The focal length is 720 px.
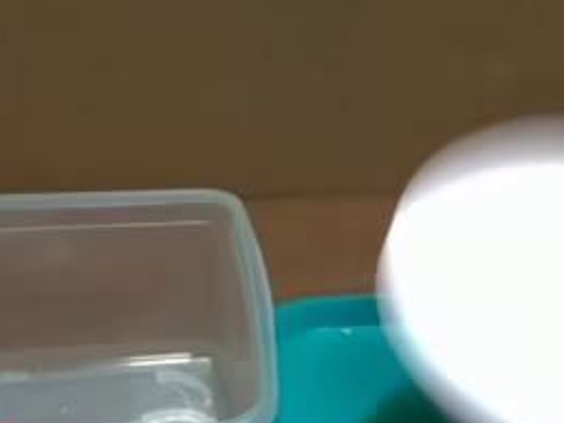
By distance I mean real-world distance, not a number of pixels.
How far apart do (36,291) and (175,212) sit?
0.276ft

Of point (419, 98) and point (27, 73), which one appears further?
point (419, 98)

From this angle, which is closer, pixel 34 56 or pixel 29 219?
pixel 29 219

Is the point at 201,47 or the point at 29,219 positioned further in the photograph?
the point at 201,47

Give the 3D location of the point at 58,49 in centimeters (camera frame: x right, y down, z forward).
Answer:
(-16.1, -11.7, 56.5)

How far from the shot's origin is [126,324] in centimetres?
39.2

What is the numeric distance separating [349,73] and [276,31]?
0.224ft

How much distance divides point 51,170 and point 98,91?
7.6 cm

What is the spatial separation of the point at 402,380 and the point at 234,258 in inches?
5.24

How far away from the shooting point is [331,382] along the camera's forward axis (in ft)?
1.281

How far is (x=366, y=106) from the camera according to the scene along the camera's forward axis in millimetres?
615

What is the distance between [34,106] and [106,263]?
0.251 m

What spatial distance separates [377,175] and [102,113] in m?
0.233

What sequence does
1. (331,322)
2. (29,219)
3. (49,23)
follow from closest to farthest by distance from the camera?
(29,219) → (331,322) → (49,23)

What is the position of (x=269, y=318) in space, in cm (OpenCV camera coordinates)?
(-0.4, 3.9, 25.7)

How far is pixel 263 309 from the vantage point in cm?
26.3

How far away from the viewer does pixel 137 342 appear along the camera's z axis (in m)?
0.399

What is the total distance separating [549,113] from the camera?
2.103 feet

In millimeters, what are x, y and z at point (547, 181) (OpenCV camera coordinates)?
(132, -15, 345)

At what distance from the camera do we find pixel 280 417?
36.5 centimetres

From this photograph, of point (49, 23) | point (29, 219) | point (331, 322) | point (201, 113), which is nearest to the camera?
point (29, 219)

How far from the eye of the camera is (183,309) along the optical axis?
38.9cm

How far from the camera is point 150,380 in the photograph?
0.392m
